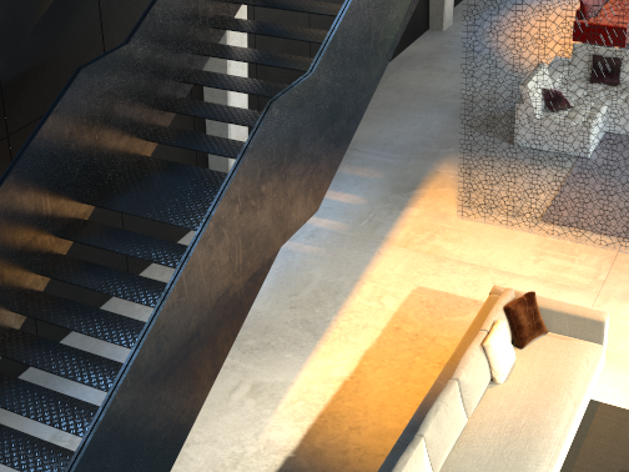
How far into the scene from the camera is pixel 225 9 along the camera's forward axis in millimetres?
10250

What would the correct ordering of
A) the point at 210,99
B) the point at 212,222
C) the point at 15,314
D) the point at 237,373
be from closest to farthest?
the point at 212,222, the point at 15,314, the point at 237,373, the point at 210,99

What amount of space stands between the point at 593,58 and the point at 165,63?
23.6 feet

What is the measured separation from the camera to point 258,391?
987 cm

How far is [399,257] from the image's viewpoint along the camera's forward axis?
38.5ft

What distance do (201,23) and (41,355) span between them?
135 inches

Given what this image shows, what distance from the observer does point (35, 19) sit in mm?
9171

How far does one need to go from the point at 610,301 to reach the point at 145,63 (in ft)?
16.7

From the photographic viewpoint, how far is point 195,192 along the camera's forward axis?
9.00 m

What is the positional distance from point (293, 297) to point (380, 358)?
1298 millimetres

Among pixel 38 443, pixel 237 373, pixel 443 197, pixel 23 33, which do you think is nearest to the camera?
pixel 38 443

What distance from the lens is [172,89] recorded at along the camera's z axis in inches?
383

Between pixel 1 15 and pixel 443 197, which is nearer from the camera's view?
pixel 1 15

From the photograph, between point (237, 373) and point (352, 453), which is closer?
point (352, 453)

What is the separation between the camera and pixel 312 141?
852cm

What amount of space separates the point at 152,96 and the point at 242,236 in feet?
7.41

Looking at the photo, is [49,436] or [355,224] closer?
[49,436]

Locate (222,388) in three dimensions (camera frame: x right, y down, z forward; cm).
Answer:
(-81, 133, 992)

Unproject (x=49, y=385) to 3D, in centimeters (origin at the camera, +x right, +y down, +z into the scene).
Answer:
(-238, 132, 1001)

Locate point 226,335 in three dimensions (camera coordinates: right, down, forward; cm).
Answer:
(-62, 69, 789)

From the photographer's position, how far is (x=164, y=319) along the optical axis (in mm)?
7065

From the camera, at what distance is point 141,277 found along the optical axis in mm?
8500

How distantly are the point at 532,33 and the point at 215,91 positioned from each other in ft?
24.9
